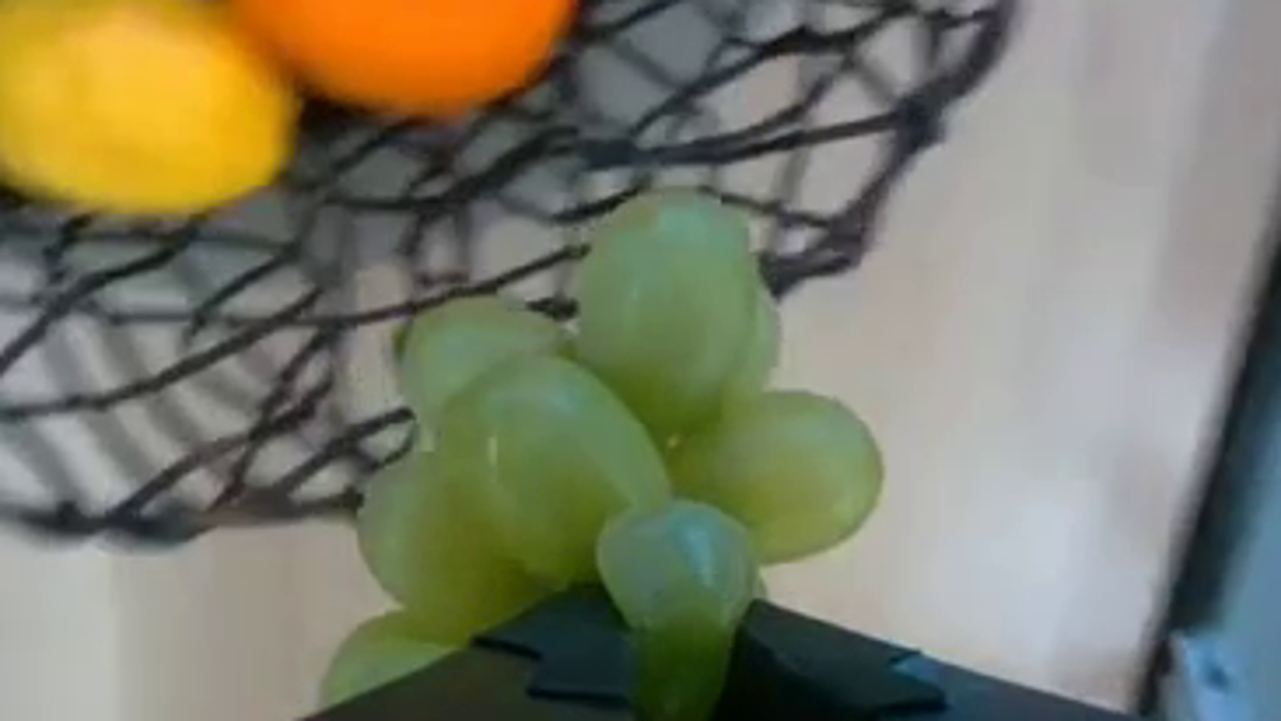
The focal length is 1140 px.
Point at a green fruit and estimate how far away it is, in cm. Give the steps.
Pixel: (782, 460)
Opposite edges: (726, 418), (855, 526)
Size in pixels = √((855 - 726)² + (526 - 418)²) = 168 px
Physical size ≈ 1.7 cm
Depth = focal length · physical size / size in pixels = 1140 · 1.7 / 168 = 11.5 cm
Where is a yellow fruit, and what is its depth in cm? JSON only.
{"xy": [120, 106], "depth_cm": 21.9}
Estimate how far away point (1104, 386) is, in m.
0.387
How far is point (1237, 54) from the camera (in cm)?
35.4
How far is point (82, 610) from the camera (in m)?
0.315
